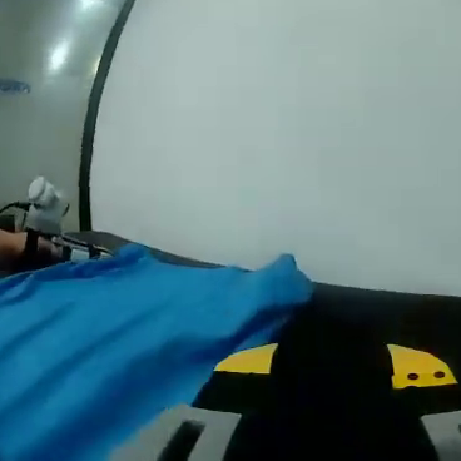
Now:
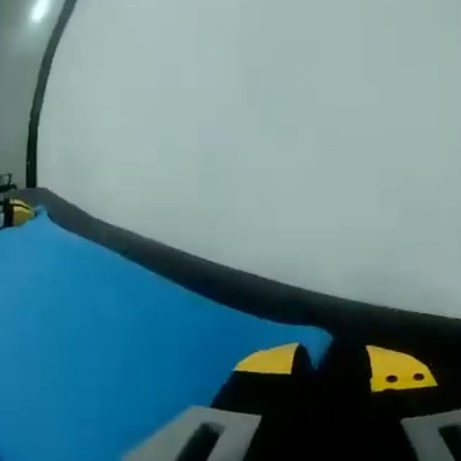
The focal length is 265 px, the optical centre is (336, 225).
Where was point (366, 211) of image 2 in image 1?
[397, 239]
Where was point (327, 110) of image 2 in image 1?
[370, 183]
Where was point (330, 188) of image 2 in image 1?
[376, 228]
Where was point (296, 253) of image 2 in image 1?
[358, 268]
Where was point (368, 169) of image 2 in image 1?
[396, 216]
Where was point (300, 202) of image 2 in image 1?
[358, 237]
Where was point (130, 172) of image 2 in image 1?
[223, 222]
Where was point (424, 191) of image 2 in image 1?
[428, 224]
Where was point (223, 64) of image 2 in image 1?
[298, 151]
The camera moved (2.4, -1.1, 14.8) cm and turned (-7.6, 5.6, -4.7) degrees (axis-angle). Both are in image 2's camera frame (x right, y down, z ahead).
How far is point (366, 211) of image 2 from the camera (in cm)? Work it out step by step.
Match in image 1: (397, 239)
Lens distortion: small
With the camera's turn undone = (397, 239) rotated by (7.6, -5.6, 4.7) degrees = (370, 208)
Parallax in x = 370 - 366 = 4 px, too small to triangulate
Estimated depth ~ 18.8 cm
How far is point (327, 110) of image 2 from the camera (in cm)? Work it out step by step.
Match in image 1: (370, 183)
Lens distortion: too large to triangulate
Estimated depth ~ 18.0 cm
